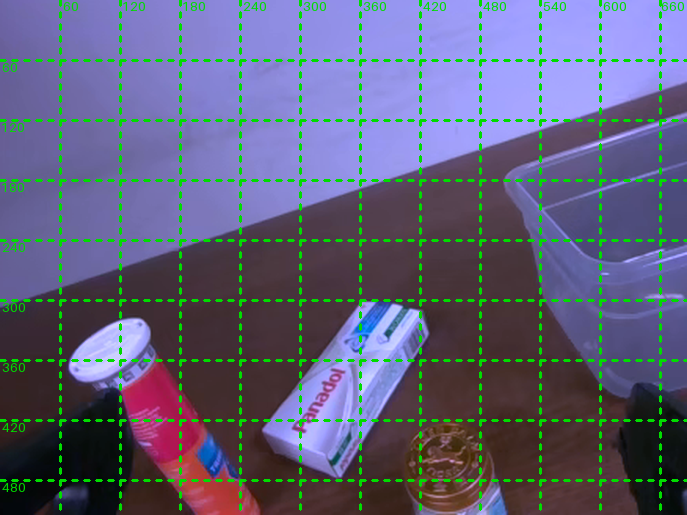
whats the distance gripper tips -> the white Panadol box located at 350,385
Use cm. 21.9
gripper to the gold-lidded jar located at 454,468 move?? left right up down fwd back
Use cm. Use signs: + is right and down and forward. (3.1, 10.7, 7.5)
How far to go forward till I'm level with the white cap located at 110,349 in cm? 9.0
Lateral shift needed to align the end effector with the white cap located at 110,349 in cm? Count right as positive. -10.7
